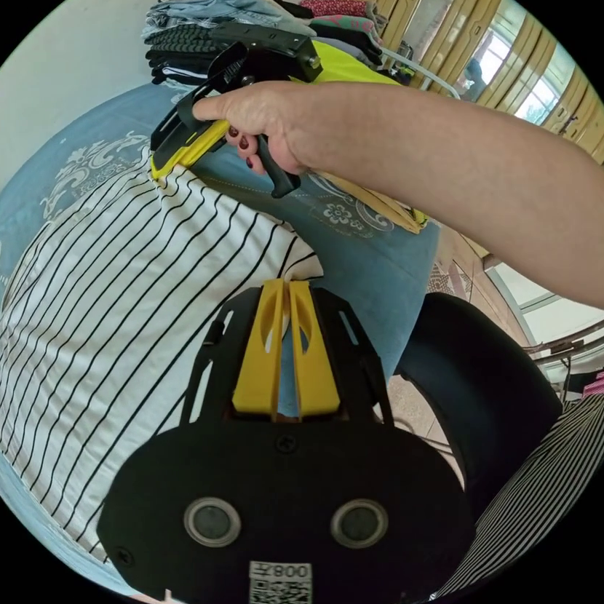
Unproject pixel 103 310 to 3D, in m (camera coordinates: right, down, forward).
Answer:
(-0.164, 0.010, 0.120)

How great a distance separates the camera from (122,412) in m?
0.102

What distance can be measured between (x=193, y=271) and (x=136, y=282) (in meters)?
0.054

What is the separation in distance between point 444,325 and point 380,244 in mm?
126

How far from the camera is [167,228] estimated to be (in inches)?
6.26

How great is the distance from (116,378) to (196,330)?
3.09 inches

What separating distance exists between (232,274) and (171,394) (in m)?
0.104

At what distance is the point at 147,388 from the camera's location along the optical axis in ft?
0.376

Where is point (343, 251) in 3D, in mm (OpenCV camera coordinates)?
(44, -52, 206)

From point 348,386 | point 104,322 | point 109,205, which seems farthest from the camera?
point 109,205

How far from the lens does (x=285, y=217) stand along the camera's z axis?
205 millimetres

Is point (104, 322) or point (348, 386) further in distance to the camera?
point (104, 322)

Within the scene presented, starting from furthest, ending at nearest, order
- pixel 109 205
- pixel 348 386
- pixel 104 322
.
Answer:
pixel 109 205 > pixel 104 322 > pixel 348 386

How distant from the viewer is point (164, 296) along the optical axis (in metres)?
0.141

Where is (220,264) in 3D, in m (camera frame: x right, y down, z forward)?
(-0.068, -0.031, 0.161)

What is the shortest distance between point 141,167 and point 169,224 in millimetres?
127

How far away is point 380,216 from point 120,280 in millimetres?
295

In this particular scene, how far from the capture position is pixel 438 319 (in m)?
0.222

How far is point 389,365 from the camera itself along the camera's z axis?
0.184 metres

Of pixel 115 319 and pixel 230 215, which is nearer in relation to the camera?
pixel 115 319

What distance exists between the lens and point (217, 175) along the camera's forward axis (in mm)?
201

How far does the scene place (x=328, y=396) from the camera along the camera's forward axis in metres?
0.068
